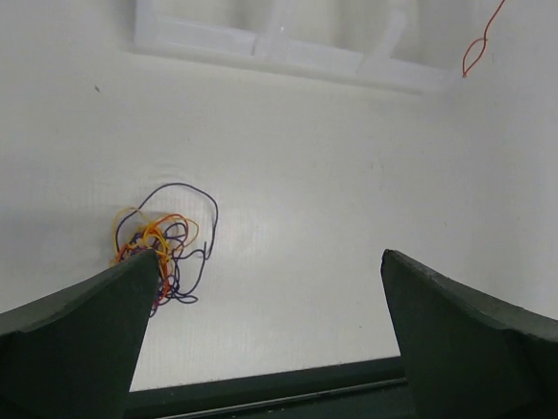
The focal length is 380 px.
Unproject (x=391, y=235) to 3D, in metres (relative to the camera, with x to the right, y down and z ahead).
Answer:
(0.134, 0.033, 0.457)

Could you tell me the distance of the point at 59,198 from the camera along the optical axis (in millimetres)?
314

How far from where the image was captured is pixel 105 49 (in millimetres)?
330

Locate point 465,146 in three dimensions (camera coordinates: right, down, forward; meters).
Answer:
(0.248, -0.084, 0.508)

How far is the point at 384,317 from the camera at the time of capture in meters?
0.460

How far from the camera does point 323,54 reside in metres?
0.376

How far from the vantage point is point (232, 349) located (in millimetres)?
379

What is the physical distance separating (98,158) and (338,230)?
0.842 ft

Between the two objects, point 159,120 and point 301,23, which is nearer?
point 159,120

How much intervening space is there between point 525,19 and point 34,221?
0.705 meters

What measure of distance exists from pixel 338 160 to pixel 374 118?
0.071 meters

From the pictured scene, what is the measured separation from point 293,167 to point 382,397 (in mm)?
300

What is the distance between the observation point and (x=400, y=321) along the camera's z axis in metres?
0.129

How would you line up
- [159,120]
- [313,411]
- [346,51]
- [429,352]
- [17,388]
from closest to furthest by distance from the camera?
[17,388], [429,352], [159,120], [346,51], [313,411]

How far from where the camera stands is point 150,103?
1.131 feet

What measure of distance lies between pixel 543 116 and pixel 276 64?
0.462 metres

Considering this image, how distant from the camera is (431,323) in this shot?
0.103 metres

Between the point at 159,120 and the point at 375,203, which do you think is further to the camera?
the point at 375,203

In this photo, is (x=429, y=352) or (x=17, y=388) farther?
(x=429, y=352)

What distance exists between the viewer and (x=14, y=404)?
6.6cm

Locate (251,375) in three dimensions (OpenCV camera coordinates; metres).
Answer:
(-0.030, 0.173, 0.387)

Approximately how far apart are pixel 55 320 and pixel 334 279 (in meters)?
0.371

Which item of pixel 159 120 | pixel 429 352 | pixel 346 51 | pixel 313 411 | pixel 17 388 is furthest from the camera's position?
pixel 313 411
